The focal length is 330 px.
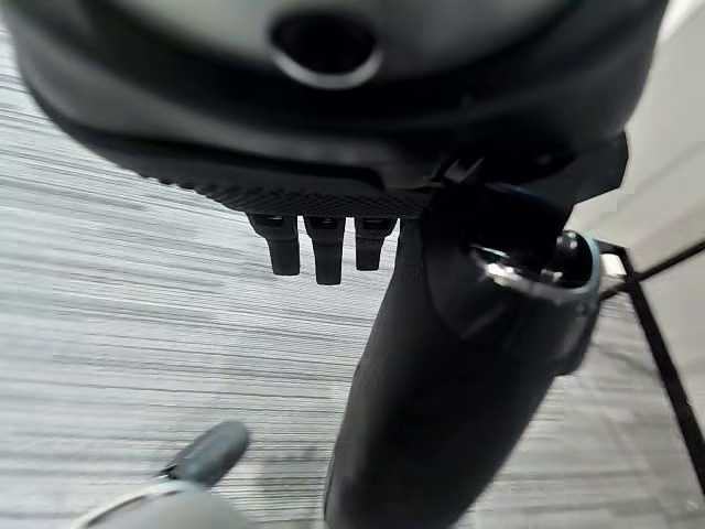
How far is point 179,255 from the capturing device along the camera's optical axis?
605mm

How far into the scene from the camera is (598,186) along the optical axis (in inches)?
2.48

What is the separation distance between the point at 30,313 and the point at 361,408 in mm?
659

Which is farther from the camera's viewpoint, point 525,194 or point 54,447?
point 54,447

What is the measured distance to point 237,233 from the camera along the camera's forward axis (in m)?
0.65

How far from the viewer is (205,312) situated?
1.887ft

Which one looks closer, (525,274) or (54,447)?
(525,274)

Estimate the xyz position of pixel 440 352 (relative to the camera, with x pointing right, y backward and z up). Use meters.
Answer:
(0.014, -0.063, -0.014)

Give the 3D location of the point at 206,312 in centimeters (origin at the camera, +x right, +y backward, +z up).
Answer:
(-27.8, -57.6, -6.0)

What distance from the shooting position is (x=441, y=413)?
69mm

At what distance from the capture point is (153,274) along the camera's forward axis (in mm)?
578

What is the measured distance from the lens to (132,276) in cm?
56.8

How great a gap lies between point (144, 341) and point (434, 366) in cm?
59.9

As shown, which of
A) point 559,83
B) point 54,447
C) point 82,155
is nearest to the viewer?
point 559,83

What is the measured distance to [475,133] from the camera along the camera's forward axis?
0.05 metres

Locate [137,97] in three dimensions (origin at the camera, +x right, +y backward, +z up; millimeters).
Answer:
(-32, -47, 25)

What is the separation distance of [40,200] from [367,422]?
0.78 metres

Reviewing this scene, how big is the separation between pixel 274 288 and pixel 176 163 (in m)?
0.59

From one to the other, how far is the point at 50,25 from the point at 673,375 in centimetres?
112.5

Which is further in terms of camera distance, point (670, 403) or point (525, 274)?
point (670, 403)

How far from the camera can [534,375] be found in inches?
2.39

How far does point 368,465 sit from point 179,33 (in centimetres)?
9.2

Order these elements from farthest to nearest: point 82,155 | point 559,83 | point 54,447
1. point 82,155
2. point 54,447
3. point 559,83
